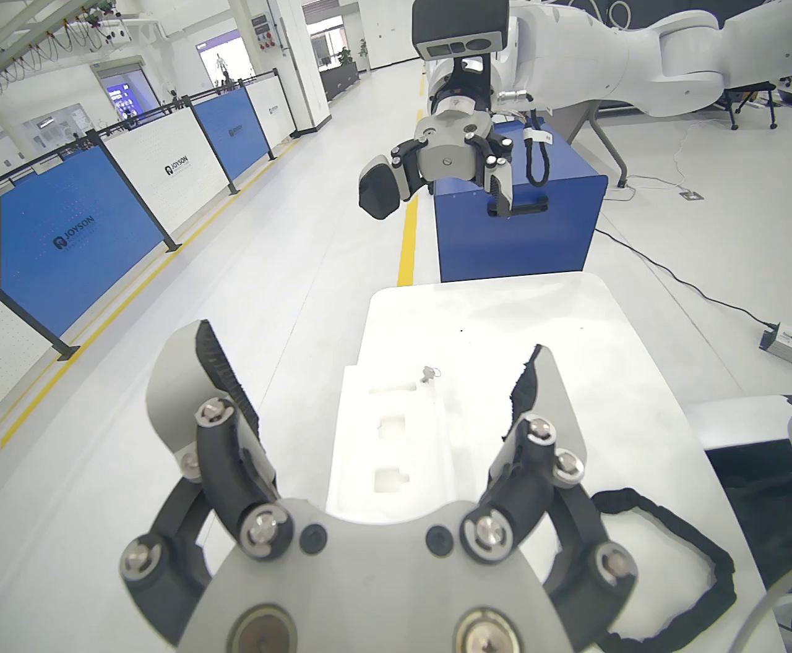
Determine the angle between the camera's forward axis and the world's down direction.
48 deg

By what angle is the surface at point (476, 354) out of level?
0 deg

